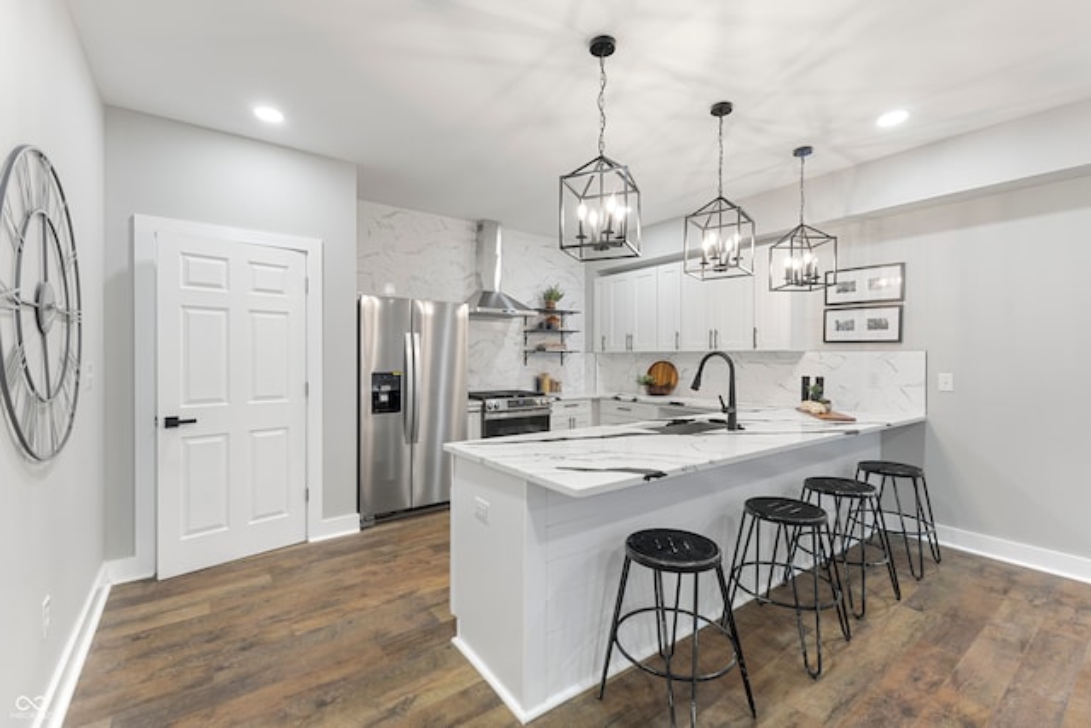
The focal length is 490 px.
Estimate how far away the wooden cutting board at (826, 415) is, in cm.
321.9
